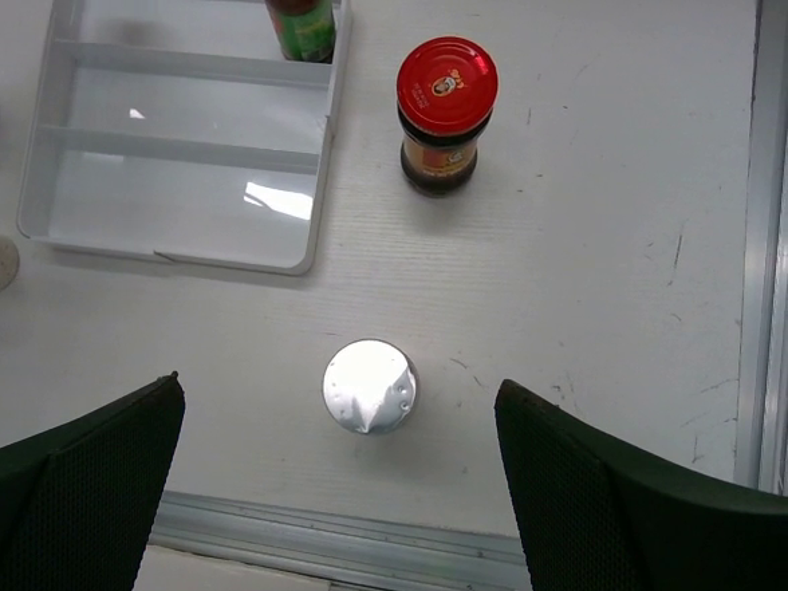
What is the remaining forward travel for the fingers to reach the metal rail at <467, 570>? Still 43 mm.
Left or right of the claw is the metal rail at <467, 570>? For the metal rail at <467, 570>, it's right.
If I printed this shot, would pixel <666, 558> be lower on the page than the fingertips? Yes.
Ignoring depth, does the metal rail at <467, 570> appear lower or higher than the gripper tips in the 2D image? In the 2D image, the metal rail at <467, 570> appears lower than the gripper tips.
